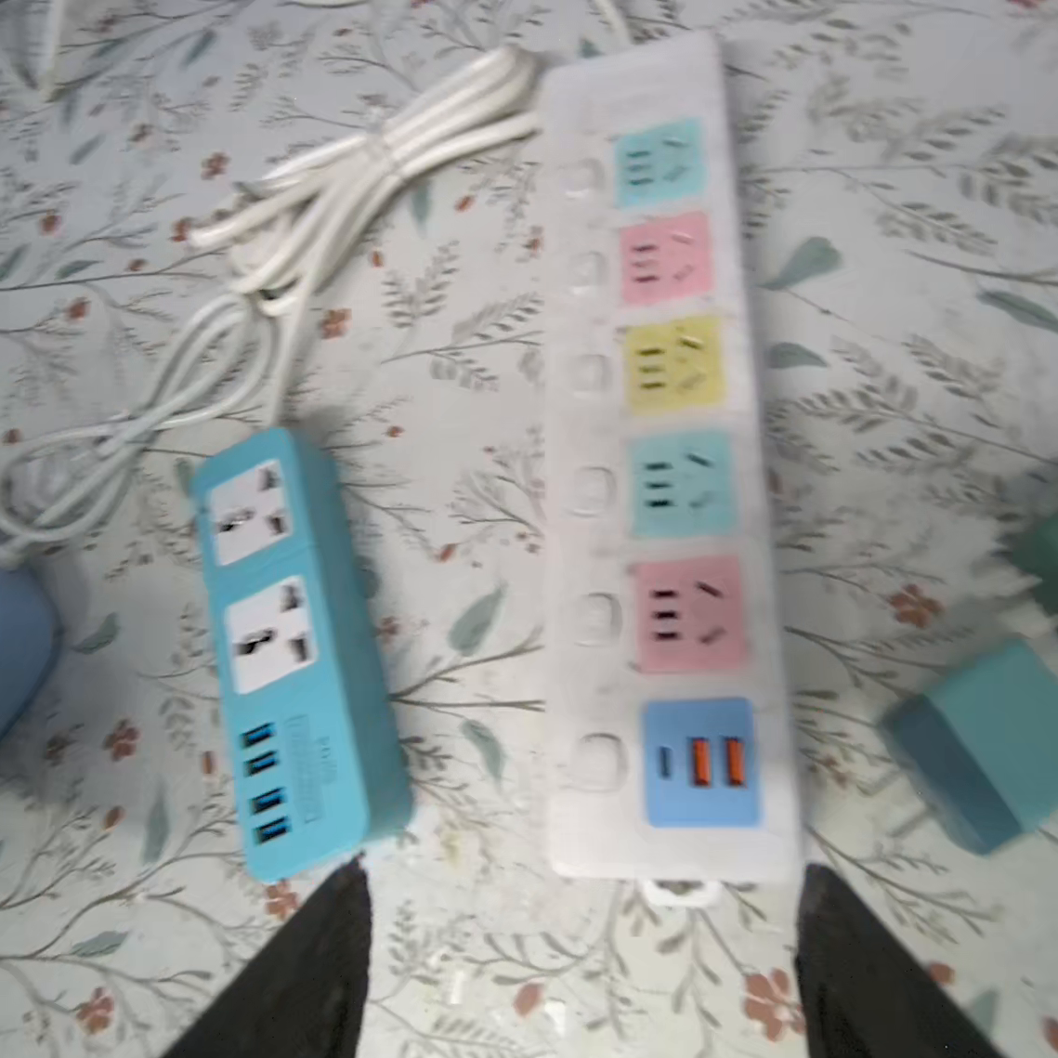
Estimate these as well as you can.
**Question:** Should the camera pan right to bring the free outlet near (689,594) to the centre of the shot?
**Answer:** yes

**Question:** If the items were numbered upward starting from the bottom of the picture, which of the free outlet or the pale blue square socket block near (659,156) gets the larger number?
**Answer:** the pale blue square socket block

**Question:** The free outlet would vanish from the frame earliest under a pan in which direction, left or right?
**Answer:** left

